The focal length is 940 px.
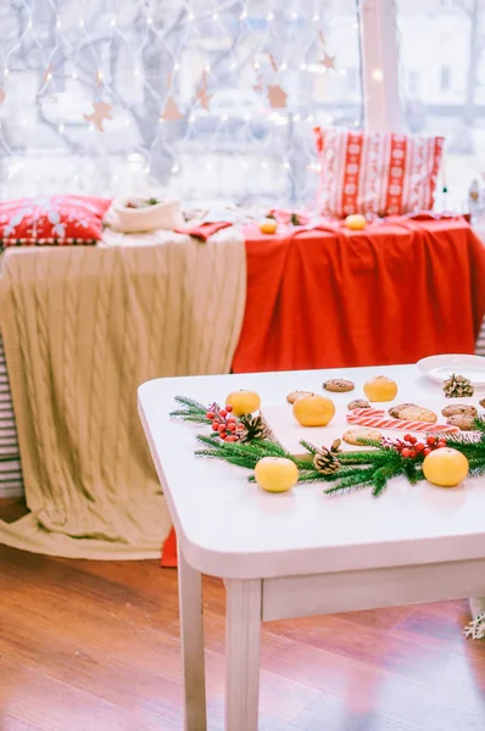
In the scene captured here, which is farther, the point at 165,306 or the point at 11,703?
the point at 165,306

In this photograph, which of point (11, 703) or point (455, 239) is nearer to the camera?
point (11, 703)

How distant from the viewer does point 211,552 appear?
1084mm

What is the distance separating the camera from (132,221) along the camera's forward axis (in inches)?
111

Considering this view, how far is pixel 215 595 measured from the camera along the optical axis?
87.9 inches

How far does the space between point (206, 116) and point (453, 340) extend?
1.14 meters

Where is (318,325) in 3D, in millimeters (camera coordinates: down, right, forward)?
(-119, 229, 2834)

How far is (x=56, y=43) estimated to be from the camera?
3074 mm

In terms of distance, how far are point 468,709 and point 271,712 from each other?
0.38m

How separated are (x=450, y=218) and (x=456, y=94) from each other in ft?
1.94

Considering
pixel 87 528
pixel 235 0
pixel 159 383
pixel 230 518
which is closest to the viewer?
pixel 230 518

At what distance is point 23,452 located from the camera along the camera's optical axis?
2684 millimetres

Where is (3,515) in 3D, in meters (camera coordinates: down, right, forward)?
(0.43, -0.68, 2.66)

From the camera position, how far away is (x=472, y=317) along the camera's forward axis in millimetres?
2953

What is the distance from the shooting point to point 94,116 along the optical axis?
3.14 metres

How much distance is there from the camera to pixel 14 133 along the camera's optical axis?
10.3 feet

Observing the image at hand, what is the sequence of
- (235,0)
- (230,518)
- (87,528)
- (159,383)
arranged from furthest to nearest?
(235,0) → (87,528) → (159,383) → (230,518)

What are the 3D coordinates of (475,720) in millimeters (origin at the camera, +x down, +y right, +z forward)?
(663, 436, 1757)

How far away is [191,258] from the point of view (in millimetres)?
2711

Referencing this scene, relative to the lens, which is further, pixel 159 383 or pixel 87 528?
pixel 87 528

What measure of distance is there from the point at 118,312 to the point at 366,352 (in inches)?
30.0

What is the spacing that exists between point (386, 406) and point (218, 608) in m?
0.82

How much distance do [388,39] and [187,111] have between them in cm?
74
